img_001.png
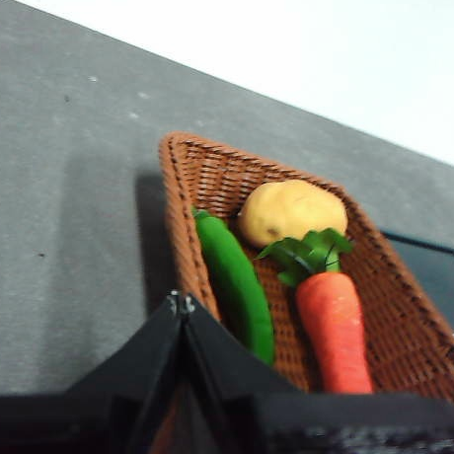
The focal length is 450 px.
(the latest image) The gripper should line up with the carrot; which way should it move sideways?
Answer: right
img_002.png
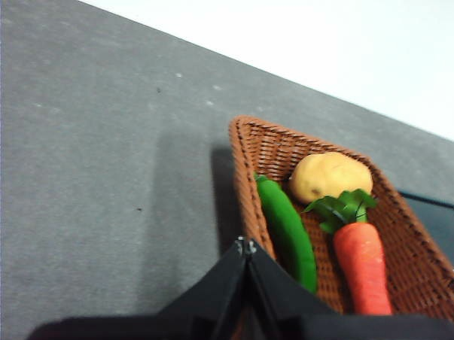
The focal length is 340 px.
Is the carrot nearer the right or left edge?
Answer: right
